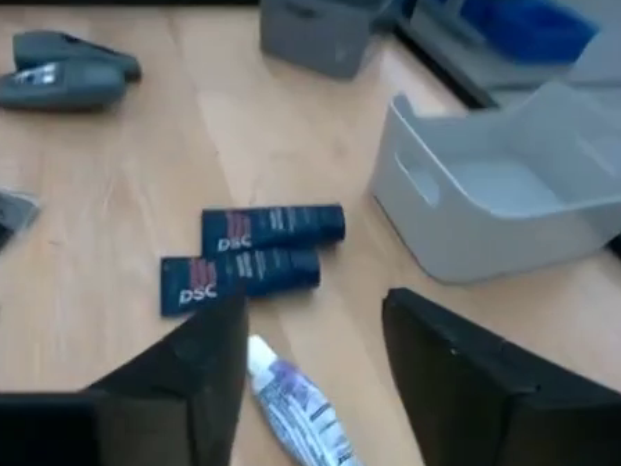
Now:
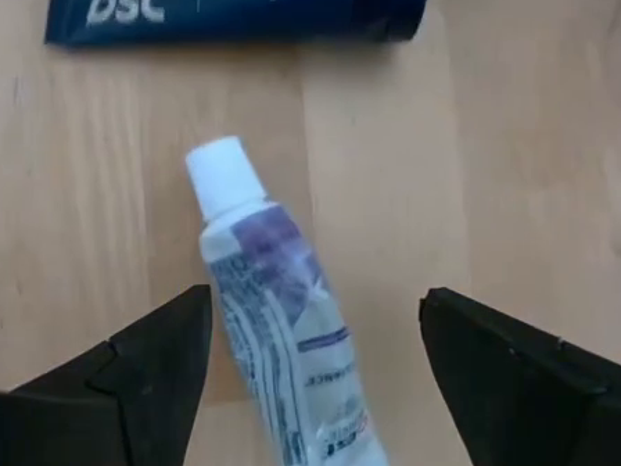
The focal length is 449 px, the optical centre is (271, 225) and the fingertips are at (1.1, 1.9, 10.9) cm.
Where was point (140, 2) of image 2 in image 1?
[204, 291]
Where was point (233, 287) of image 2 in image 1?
[273, 399]
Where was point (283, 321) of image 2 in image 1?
[299, 408]
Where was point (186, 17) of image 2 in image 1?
[225, 293]
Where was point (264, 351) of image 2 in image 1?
[294, 430]
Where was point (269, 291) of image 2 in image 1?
[290, 396]
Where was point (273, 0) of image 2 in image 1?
[261, 281]
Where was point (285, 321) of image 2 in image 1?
[300, 408]
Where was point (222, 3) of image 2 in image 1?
[241, 285]
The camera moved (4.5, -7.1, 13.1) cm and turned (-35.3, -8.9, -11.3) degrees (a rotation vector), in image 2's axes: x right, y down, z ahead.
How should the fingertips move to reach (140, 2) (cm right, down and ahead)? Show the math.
Match in image 1: (204, 291)
Lens distortion: small
Without the rotation = (204, 291) rotated by (35.3, 8.9, 11.3) degrees = (290, -10)
Disparity in x = 290 − 140 = 150 px
Pixels from centre = 290 − 271 = 19 px
Depth = (focal length × move right − pixels from centre × move ahead) ÷ disparity = (449 × 4.5 − 19 × 13.1) ÷ 150 = (2020.5 − 248.9) ÷ 150 = 1771.6 ÷ 150 = 11.8 cm
Right of the camera = (x − centre x) × depth ÷ focal length = (140 − 271) × 11.8 ÷ 449 = -3.4 cm
Down from the camera = (y − centre y) × depth ÷ focal length = (2 − 225) × 11.8 ÷ 449 = -5.9 cm
Offset = (right, down, depth) − fingertips = (-3.4, -5.9, 11.8) − (1.1, 1.9, 10.9) = (-4.5, -7.8, 0.9) cm
If I closed now, would that point be between the fingertips? no
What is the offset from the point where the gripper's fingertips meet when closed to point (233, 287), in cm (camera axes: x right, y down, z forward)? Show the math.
Match in image 1: (273, 399)
Lens distortion: small
Without the rotation = (273, 399) rotated by (35.3, 8.9, 11.3) degrees = (338, 118)
Disparity in y = 118 − 287 = -169 px
Pixels from centre = 118 − 225 = -107 px
Depth = (focal length × move down − pixels from centre × move ahead) ÷ disparity = (449 × (-7.1) − (-107) × 13.1) ÷ (-169) = (-3187.9 − (-1401.7)) ÷ (-169) = -1786.2 ÷ (-169) = 10.6 cm
Right of the camera = (x − centre x) × depth ÷ focal length = (233 − 271) × 10.6 ÷ 449 = -0.9 cm
Down from the camera = (y − centre y) × depth ÷ focal length = (287 − 225) × 10.6 ÷ 449 = 1.5 cm
Offset = (right, down, depth) − fingertips = (-0.9, 1.5, 10.6) − (1.1, 1.9, 10.9) = (-2.0, -0.4, -0.3) cm
If I closed now, would that point be between the fingertips? yes
